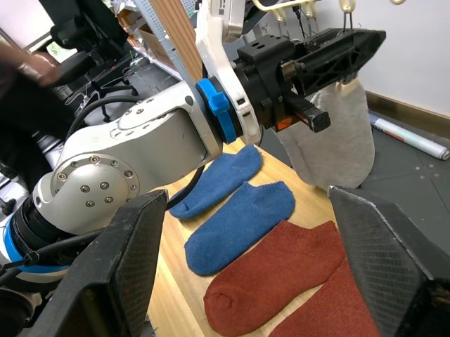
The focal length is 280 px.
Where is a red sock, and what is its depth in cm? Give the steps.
Pixel: (294, 259)
Edge pixels: (253, 248), (290, 300)
Span in pixels = √((290 − 253)² + (300 − 248)²) = 64 px
Physical span ≈ 8.3 cm
Distance from the camera = focal length × physical span / span in pixels = 280 × 8.3 / 64 = 36.3 cm
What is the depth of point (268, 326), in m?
0.307
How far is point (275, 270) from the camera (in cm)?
34.8
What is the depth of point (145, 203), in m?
0.084
